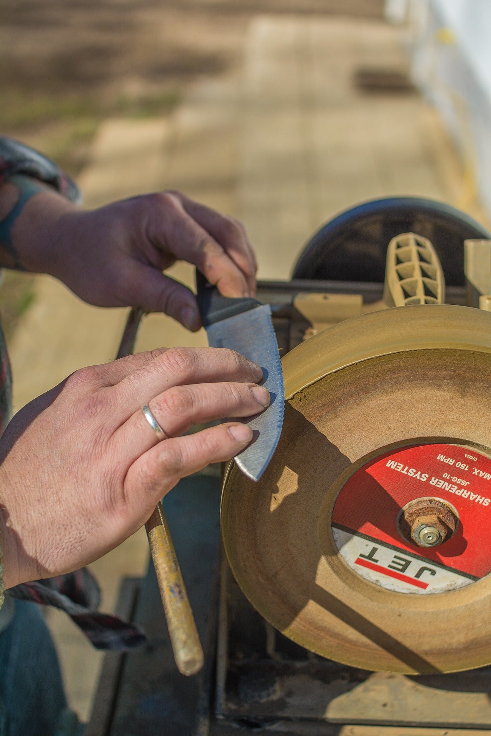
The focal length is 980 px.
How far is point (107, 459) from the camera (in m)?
0.520
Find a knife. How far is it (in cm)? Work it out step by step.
Position in the image: (254, 347)
Edge pixels: (199, 271), (265, 469)
Apparent size = √((265 − 199)² + (469 − 271)²) = 209 px
Actual size ≈ 12.6 cm
Depth = focal length × actual size / apparent size = 980 × 12.6 / 209 = 59.1 cm
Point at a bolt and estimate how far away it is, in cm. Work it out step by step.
Position in the image: (427, 522)
Edge pixels: (396, 524), (458, 519)
Apparent size = √((458 − 396)² + (524 − 519)²) = 62 px
Actual size ≈ 3.6 cm
Depth = focal length × actual size / apparent size = 980 × 3.6 / 62 = 56.9 cm
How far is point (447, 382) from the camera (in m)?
0.524
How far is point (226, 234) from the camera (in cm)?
70.5
